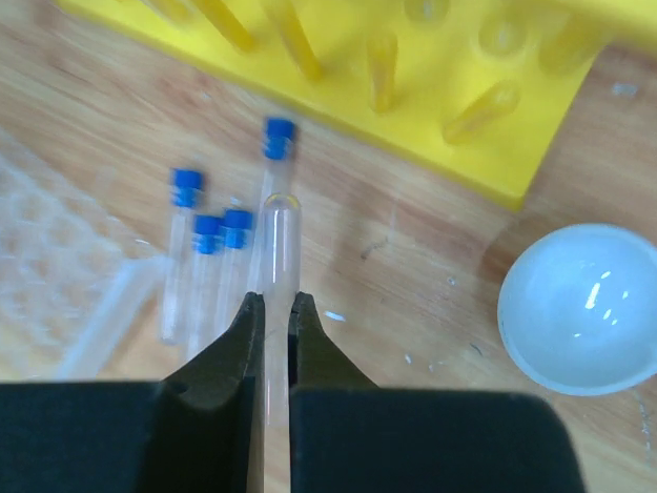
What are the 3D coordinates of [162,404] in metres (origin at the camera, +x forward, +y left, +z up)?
(0.036, 0.014, -0.013)

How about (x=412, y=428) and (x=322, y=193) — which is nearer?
(x=412, y=428)

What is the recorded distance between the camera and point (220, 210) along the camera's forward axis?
0.211 meters

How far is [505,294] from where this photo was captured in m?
0.178

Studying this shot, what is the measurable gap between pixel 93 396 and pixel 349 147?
181 millimetres

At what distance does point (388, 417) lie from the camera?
0.033 meters

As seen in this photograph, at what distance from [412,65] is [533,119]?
0.169 ft

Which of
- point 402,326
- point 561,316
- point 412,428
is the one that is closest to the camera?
point 412,428

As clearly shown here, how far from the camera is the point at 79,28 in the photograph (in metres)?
0.211

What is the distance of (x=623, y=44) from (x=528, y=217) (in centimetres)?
7.7

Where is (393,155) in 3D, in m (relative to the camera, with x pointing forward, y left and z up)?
(0.201, -0.028, 0.040)

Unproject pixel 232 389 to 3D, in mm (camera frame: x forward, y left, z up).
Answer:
(72, 15, -23)

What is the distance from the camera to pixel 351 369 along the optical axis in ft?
0.285

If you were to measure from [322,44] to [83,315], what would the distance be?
17.3cm

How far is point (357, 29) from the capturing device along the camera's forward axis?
184mm

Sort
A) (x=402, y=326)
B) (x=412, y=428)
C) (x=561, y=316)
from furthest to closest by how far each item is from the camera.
(x=402, y=326) > (x=561, y=316) > (x=412, y=428)

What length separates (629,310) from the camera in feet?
0.588

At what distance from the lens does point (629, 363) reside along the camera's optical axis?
17.9 cm

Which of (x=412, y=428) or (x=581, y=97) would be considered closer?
(x=412, y=428)

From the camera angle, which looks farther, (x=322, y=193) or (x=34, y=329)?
(x=34, y=329)

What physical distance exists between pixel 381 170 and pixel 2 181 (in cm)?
18.9

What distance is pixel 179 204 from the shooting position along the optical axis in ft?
0.671
